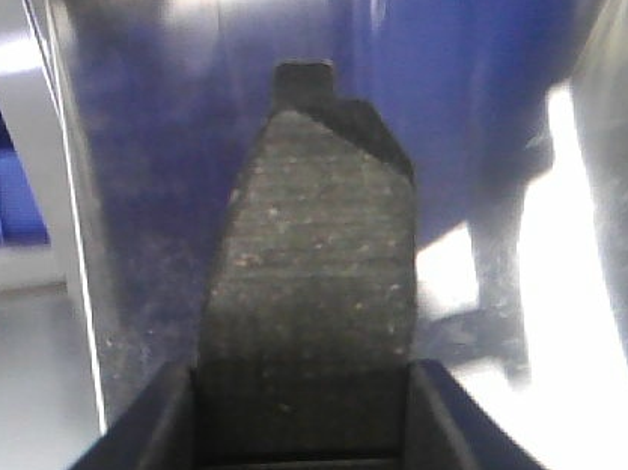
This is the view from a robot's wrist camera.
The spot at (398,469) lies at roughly 11.5 cm from the camera.
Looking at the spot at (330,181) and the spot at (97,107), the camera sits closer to the spot at (330,181).
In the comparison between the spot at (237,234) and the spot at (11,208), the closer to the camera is the spot at (237,234).
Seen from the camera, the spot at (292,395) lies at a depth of 11.2 cm.
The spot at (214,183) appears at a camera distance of 45.5 cm.
